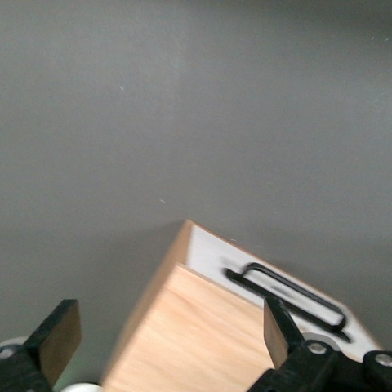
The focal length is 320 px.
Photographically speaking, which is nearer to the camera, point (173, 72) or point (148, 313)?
point (148, 313)

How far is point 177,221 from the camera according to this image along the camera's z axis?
58.3 centimetres

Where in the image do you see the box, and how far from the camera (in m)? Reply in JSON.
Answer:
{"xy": [198, 334], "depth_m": 0.387}

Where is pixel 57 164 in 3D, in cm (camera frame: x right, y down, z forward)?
(-25.0, -5.7, 56.8)

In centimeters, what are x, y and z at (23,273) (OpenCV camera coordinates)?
(-33.8, 15.2, 61.3)

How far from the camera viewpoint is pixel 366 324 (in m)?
0.613

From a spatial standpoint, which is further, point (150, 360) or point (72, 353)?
point (150, 360)

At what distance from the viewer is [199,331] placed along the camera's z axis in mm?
386

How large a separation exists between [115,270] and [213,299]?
291 millimetres

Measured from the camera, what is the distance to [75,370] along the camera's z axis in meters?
0.655

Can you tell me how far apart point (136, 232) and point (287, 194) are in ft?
0.928

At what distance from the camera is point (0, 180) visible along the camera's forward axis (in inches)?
22.72

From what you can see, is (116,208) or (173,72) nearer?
(173,72)

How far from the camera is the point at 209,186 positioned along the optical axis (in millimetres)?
569

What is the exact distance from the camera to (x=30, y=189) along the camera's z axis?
57.9cm

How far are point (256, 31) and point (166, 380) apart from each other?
0.536 m

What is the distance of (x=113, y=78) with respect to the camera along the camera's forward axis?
0.536 meters

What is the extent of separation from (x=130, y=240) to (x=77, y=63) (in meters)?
0.323
